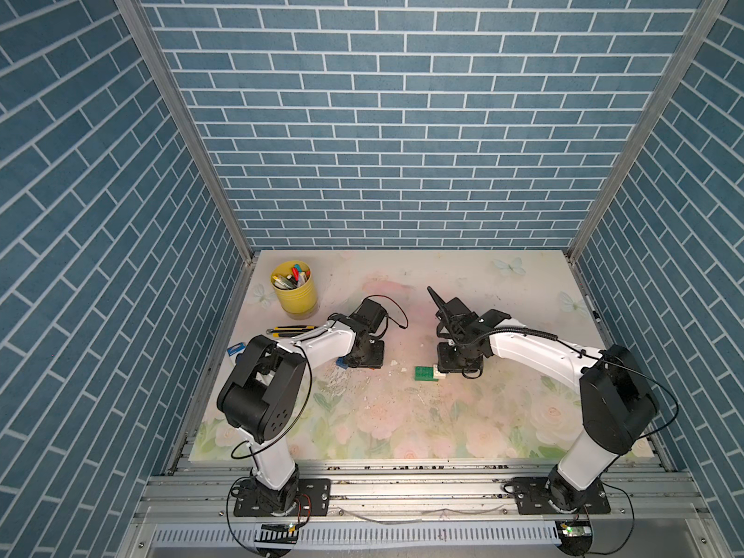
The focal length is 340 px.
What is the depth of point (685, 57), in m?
0.776
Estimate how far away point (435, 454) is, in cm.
81.2
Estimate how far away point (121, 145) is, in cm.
69.5
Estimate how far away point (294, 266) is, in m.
1.010
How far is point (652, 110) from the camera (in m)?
0.865
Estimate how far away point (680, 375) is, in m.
0.811
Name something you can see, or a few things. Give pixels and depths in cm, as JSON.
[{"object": "aluminium mounting rail", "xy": [378, 508], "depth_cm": 74.5}]
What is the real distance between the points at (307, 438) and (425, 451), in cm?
28.8
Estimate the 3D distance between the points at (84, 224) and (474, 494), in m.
0.946
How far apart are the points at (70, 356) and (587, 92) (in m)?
1.223
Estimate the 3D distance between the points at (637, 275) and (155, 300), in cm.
123.9
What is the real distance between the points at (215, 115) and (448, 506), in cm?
110.3
